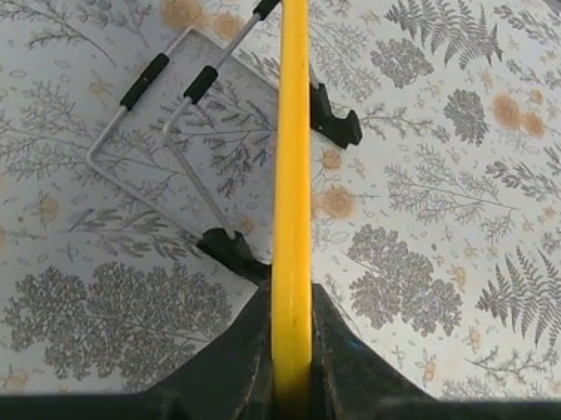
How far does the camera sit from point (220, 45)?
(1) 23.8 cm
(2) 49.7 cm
2

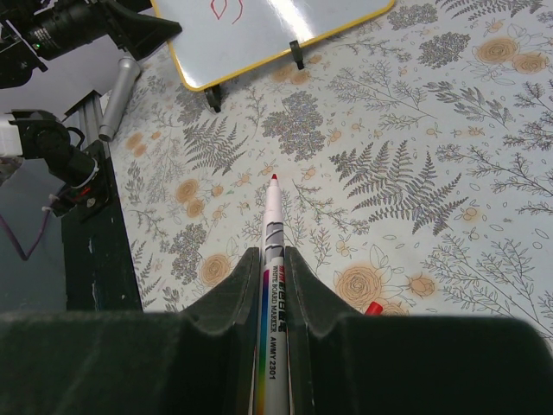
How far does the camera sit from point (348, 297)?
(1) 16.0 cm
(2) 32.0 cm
2

